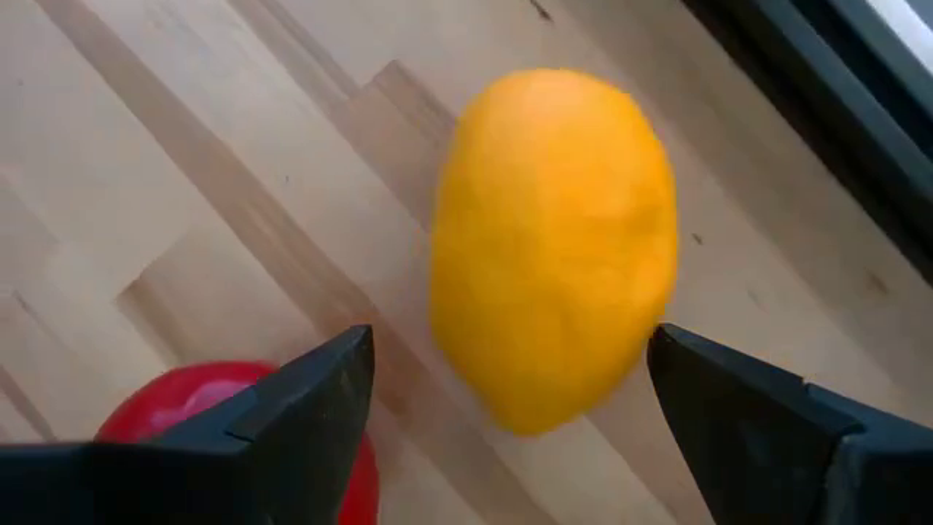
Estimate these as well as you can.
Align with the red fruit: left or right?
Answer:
left
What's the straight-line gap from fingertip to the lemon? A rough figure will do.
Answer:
about 3 cm
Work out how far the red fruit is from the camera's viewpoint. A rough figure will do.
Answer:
about 10 cm
